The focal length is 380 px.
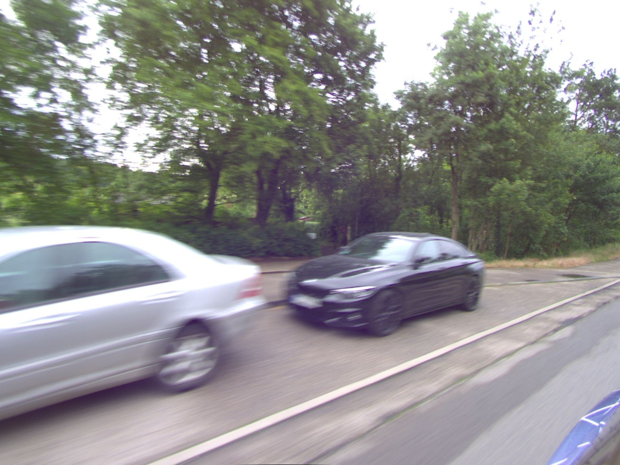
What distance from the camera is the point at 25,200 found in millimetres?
13269

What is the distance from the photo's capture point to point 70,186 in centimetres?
1390

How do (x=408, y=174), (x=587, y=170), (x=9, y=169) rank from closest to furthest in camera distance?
(x=9, y=169) → (x=587, y=170) → (x=408, y=174)

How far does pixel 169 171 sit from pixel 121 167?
2069mm

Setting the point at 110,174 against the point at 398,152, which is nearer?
the point at 110,174

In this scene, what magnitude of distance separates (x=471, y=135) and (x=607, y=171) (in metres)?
9.05

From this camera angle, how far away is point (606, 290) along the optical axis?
10.8 m

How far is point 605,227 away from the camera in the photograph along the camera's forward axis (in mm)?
26398

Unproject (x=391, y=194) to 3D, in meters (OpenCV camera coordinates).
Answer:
(5.31, -2.42, 25.70)

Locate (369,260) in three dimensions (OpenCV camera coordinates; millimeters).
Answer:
(918, 421, 6029)

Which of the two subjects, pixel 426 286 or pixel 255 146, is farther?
pixel 255 146

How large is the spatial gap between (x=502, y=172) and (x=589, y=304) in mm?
9902

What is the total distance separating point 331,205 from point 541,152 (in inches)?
650

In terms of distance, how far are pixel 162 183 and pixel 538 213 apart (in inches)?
654

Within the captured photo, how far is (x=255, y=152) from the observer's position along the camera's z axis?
12.8 metres

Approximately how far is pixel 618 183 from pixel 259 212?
18.6m

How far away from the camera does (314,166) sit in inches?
607

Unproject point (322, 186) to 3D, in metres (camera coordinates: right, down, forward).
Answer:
(1.01, -3.52, 30.71)

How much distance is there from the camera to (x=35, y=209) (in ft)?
40.7

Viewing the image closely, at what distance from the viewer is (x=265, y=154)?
1355 cm

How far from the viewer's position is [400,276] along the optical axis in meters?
5.73

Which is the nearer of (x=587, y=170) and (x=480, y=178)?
(x=480, y=178)

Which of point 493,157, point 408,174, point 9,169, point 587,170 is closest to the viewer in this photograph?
point 9,169
